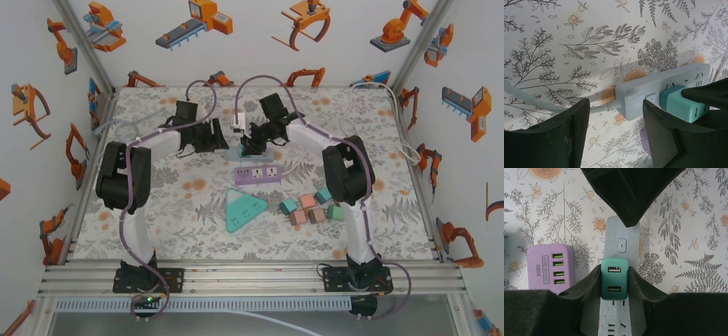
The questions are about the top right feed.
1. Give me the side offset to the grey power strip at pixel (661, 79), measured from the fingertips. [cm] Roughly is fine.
Best guess: 6 cm to the right.
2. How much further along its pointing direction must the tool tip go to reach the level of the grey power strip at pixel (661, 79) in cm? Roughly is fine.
About 4 cm, forward only.
